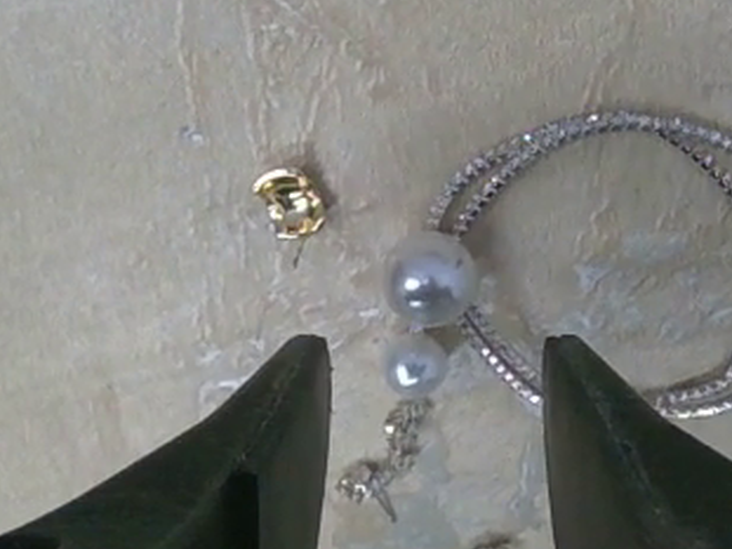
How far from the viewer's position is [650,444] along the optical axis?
10.0 centimetres

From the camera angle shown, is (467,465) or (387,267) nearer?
(387,267)

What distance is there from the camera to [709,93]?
6.05 inches

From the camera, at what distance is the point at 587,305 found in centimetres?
17.5

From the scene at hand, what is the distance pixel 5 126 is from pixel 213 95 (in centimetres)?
3.7

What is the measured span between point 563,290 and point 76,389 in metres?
0.096

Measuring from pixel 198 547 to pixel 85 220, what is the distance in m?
0.118

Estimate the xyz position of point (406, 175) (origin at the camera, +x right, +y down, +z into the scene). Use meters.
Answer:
(0.007, -0.016, 0.169)

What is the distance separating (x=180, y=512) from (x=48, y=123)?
10.8cm

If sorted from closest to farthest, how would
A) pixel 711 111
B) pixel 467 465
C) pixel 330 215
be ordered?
pixel 711 111
pixel 330 215
pixel 467 465

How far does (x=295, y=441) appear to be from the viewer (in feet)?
0.368

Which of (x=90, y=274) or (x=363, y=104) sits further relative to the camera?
(x=90, y=274)

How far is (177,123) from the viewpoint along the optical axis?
0.172 m

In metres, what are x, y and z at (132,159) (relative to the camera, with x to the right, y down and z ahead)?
(-0.039, -0.020, 0.177)

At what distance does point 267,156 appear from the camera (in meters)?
0.172

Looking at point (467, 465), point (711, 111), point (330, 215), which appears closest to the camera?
point (711, 111)

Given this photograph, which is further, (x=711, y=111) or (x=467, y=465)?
(x=467, y=465)

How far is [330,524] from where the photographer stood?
0.682ft

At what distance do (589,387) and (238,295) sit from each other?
0.278 ft

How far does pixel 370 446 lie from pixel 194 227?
54 millimetres

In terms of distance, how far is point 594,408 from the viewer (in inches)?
4.28

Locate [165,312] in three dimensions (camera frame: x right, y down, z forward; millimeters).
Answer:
(-36, 7, 190)

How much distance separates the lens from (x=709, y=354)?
175 mm
